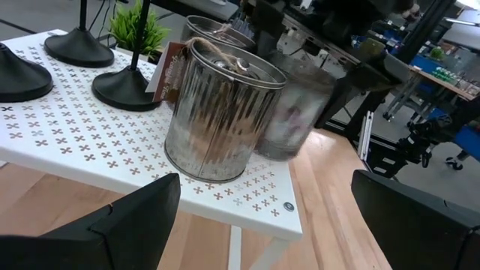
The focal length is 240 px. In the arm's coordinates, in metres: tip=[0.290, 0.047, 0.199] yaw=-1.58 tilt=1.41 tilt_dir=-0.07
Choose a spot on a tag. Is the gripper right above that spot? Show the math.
Tag: pixel (167, 77)
Where the gripper would land: (219, 265)
Offset right in the image: about -0.070 m
Offset up in the image: about 0.100 m
Image right, in the arm's axes = (cos(yaw), sin(yaw)) = (cos(-1.58), sin(-1.58)) = (-0.009, -1.000)
Image up, in the arm's axes = (-sin(yaw), cos(yaw)) = (1.000, -0.009)
Move = offset right * image right + offset up * image up = -0.070 * (-0.009, -1.000) + 0.100 * (1.000, -0.009) = (0.101, 0.069) m
Goal = tip + move = (0.290, 0.047) + (0.101, 0.069) = (0.391, 0.116) m
Length of the move = sqrt(0.101^2 + 0.069^2) = 0.122 m
Lined up (within 0.02 m)? 0.122 >= 0.02, so no
